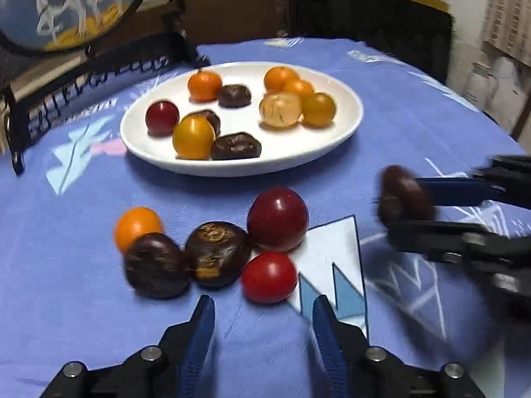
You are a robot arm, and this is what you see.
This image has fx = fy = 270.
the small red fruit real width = 3 cm.
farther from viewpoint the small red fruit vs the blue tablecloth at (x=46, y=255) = The blue tablecloth.
